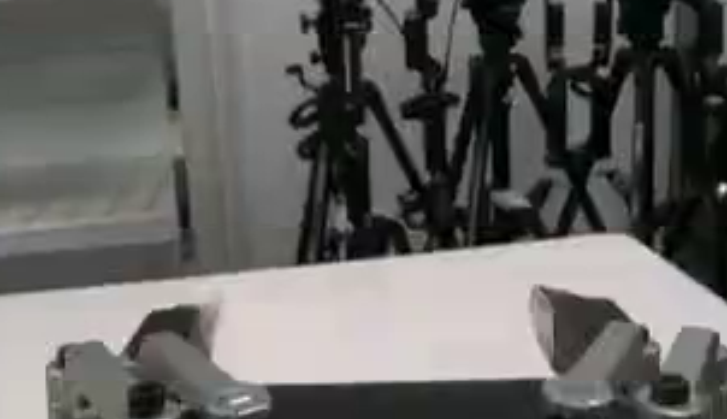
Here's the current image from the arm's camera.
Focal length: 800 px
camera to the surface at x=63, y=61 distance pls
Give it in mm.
~1453mm
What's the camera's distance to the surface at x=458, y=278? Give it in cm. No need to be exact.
~71cm
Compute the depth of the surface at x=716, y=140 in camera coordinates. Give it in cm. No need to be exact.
~131cm
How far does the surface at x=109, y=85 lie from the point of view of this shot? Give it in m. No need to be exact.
~1.47m
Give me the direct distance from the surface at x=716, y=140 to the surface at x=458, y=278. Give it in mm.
~807mm
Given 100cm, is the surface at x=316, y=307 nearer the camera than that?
Yes
